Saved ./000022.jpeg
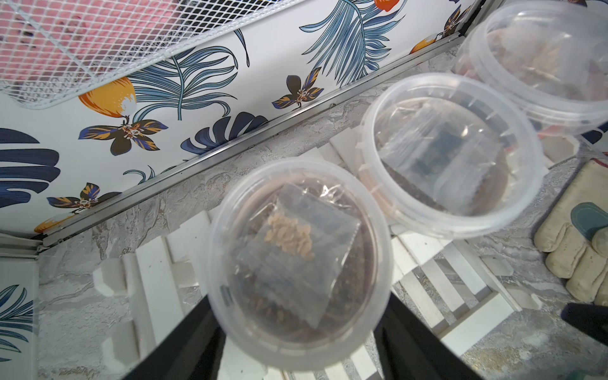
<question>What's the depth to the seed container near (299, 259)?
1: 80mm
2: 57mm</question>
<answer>1: 80mm</answer>
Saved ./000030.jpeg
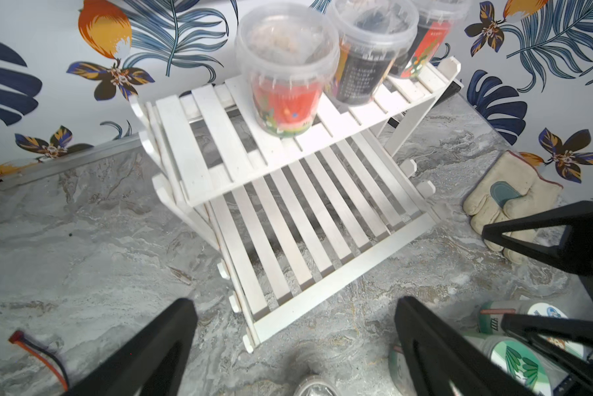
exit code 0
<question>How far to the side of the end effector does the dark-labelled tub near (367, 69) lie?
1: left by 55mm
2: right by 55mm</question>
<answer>2: right by 55mm</answer>
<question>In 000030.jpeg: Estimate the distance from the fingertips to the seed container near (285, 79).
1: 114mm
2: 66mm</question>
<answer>1: 114mm</answer>
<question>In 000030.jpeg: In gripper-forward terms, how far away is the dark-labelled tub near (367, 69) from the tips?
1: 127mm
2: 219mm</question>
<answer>1: 127mm</answer>
